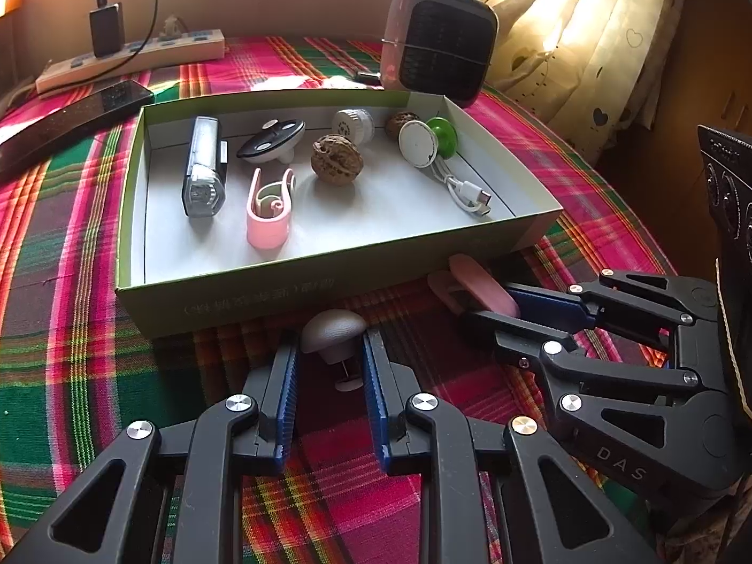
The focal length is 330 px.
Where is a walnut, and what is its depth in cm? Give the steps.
Position in the image: (336, 160)
Edges: (322, 137), (349, 183)
Apparent size = √((349 − 322)² + (183 − 137)²) = 53 px
True size ≈ 3.2 cm
Distance = focal length × true size / apparent size = 330 × 3.2 / 53 = 19.9 cm
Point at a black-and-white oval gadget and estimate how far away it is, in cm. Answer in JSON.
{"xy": [273, 141], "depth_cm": 18.4}
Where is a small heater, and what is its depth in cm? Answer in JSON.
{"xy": [438, 42], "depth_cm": 25.8}
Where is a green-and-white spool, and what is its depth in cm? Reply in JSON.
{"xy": [428, 141], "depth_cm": 20.7}
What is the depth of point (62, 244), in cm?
14.0
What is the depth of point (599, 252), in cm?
21.4
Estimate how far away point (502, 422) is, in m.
0.119
